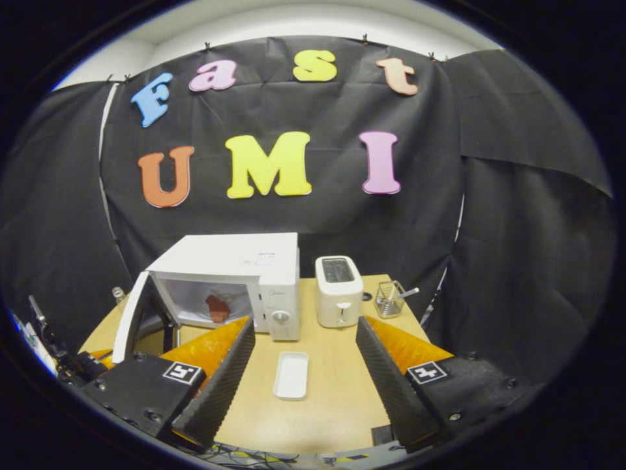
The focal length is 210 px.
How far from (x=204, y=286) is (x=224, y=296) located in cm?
8.0

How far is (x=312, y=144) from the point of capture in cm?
79.1

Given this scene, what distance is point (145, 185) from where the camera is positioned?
0.740 meters

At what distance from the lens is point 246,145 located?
2.541 ft

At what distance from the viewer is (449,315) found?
0.938 meters

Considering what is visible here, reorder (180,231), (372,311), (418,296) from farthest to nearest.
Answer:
(418,296)
(180,231)
(372,311)

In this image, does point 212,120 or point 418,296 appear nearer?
point 212,120

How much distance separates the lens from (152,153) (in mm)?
697

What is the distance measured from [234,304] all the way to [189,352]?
0.567m

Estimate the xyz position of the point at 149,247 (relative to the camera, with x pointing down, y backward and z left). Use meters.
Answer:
(0.063, -0.829, 0.830)

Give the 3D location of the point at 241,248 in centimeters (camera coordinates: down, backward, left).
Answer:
(4.2, -56.0, 19.8)

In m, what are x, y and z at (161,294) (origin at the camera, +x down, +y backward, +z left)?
(0.182, -0.437, 0.407)

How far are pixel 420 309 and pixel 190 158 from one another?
5.031 feet

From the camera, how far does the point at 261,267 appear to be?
454mm

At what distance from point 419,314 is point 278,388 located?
111.0 cm

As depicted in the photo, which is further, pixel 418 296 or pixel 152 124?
pixel 418 296

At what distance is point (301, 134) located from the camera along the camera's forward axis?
77.7 cm

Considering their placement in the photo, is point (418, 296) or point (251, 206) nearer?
point (251, 206)

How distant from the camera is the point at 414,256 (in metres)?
0.952

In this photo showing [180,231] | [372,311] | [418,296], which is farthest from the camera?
[418,296]

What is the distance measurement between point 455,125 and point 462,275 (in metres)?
0.848

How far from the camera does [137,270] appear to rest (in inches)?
33.35

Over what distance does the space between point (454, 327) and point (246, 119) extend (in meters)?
1.572
